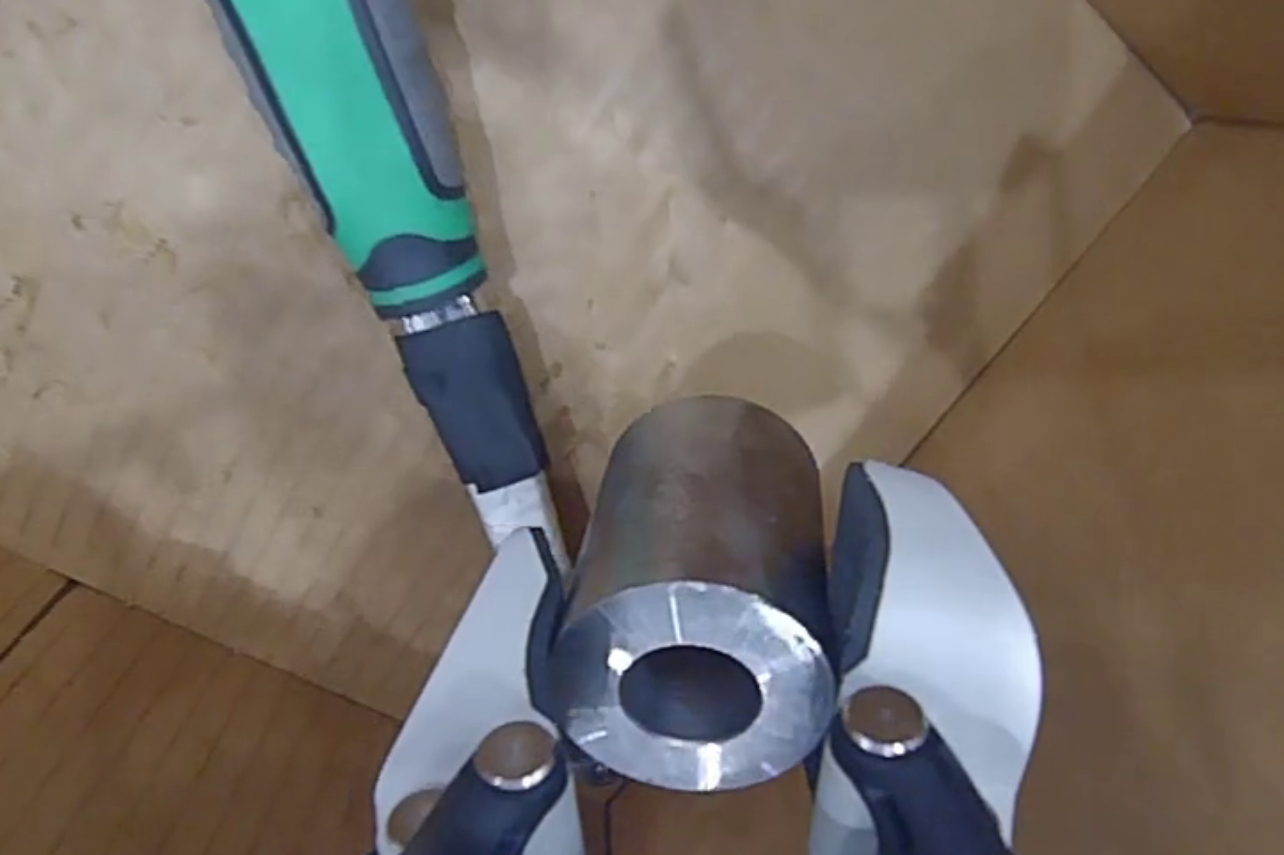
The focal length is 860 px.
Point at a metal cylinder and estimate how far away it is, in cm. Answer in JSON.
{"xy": [690, 651], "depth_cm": 10.7}
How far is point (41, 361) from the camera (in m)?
0.171
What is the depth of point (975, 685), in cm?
9.1
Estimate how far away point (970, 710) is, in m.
0.090
